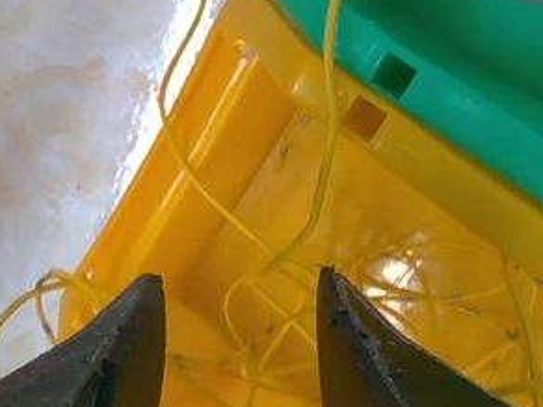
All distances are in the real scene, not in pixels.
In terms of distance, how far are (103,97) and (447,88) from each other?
14.8 cm

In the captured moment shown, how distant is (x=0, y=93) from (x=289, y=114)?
0.116 metres

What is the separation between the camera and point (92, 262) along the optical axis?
21.9cm

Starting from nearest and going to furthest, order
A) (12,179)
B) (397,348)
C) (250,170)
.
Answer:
(397,348) < (250,170) < (12,179)

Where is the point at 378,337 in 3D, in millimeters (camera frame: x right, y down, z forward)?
(16, 20, 108)

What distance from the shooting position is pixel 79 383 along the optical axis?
0.088m

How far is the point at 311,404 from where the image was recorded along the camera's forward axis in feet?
0.778

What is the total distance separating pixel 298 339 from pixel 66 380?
154 mm

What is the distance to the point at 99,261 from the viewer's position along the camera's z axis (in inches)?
8.50

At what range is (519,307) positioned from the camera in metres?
0.209

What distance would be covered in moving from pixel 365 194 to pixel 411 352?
0.122m

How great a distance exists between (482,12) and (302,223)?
0.082 m

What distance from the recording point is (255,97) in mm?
192

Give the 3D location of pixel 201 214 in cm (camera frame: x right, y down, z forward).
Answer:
(-2.1, 0.3, 21.6)

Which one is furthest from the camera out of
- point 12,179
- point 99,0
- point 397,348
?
point 12,179

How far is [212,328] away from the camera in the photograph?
0.804ft

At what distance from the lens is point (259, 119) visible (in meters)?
0.204

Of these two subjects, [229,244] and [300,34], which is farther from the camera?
[229,244]

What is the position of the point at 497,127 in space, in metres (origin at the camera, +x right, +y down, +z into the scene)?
(0.042, -0.014, 0.135)

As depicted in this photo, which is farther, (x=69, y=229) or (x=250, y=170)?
(x=69, y=229)

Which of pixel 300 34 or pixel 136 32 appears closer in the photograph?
pixel 300 34

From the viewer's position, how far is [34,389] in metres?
0.087
